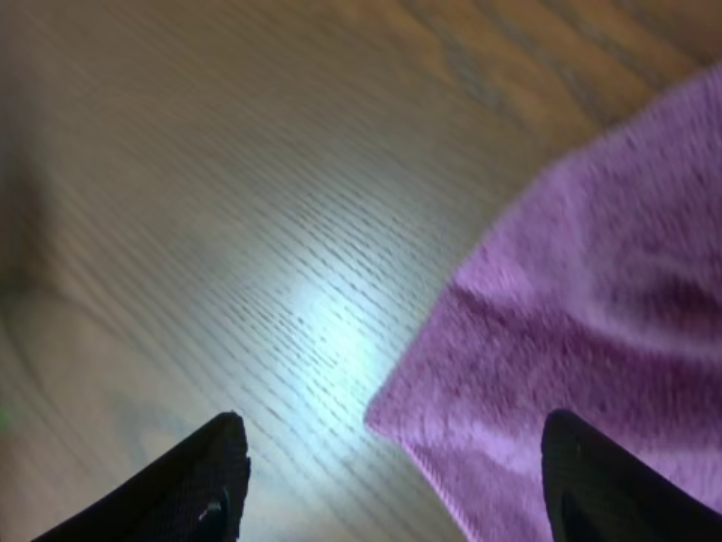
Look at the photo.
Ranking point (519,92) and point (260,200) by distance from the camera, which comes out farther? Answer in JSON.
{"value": "point (260,200)"}

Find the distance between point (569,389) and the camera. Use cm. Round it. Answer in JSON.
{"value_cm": 16}

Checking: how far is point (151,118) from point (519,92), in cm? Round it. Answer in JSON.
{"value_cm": 16}

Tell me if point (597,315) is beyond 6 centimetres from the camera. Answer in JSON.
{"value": true}

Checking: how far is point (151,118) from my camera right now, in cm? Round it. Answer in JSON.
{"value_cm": 23}

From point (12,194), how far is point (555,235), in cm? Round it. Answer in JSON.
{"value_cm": 28}

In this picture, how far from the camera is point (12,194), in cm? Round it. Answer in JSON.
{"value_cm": 27}

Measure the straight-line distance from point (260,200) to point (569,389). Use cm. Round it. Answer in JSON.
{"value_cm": 14}

